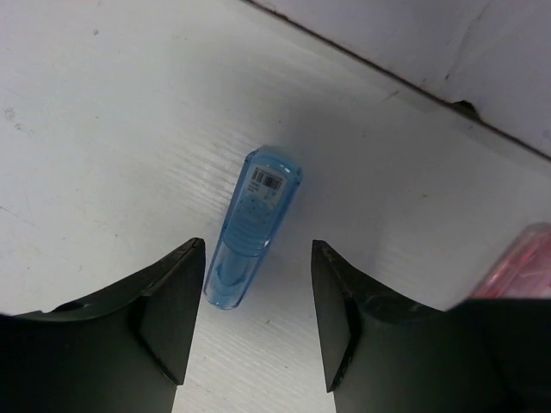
depth from camera for pixel (159, 183)
Answer in a sentence.
The camera is 17.5 centimeters from pixel (159, 183).

depth from camera for pixel (127, 89)
Answer in a sentence.
The camera is 16.5 centimeters from pixel (127, 89).

depth from camera for pixel (41, 21)
Answer in a sentence.
The camera is 16.4 centimeters from pixel (41, 21).

depth from camera for pixel (366, 280)
Answer in a sentence.
The camera is 9.5 centimeters from pixel (366, 280).

depth from camera for pixel (337, 93)
Answer in a sentence.
The camera is 14.7 centimeters from pixel (337, 93).

depth from camera for pixel (467, 193)
Answer in a sentence.
The camera is 14.8 centimeters from pixel (467, 193).

What's the depth of pixel (329, 64) in this frame? Tell me briefly.
Around 14.5 centimeters.

how far away is pixel (366, 280) from pixel (127, 89)
Tell me briefly.
Around 14.3 centimeters, point to point.

